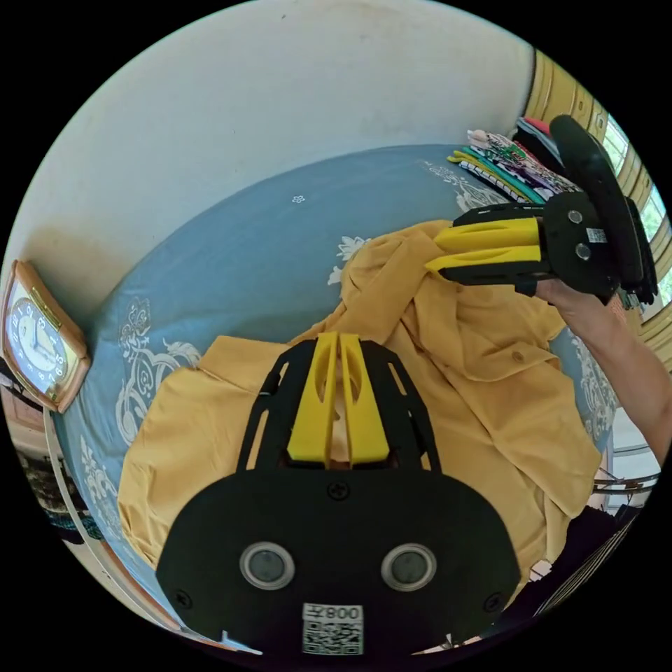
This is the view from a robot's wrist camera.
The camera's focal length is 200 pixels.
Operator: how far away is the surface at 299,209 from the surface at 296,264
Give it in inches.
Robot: roughly 5.4 in
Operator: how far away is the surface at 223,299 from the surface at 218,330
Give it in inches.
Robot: roughly 2.0 in
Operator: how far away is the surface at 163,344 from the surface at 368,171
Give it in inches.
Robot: roughly 21.9 in
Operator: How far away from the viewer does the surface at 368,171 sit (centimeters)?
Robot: It's about 35.8 cm away.
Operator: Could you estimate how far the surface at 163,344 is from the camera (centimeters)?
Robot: Depth: 25.1 cm.
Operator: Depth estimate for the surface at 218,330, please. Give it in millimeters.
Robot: Roughly 253 mm from the viewpoint.
